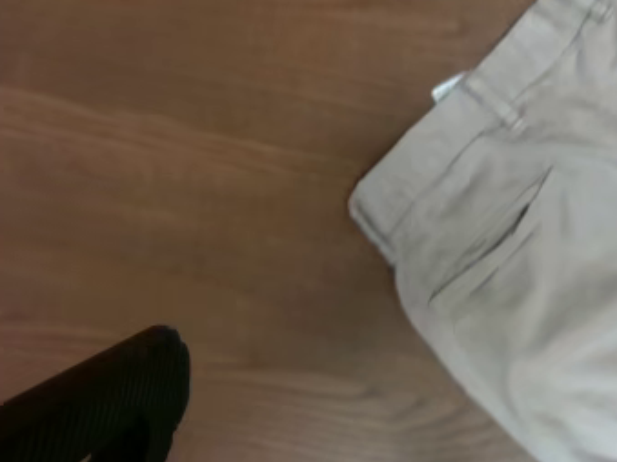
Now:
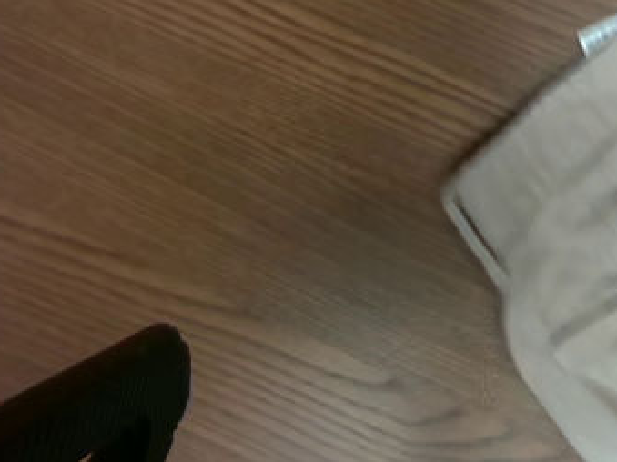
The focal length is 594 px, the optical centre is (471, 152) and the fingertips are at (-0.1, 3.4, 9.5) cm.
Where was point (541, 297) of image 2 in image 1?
[421, 268]
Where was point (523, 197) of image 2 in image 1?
[400, 198]
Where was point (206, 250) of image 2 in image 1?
[216, 322]
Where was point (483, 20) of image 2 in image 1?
[384, 125]
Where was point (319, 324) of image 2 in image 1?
[308, 360]
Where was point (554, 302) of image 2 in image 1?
[430, 271]
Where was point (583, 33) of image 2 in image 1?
[434, 89]
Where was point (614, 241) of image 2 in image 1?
[465, 223]
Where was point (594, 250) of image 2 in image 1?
[452, 231]
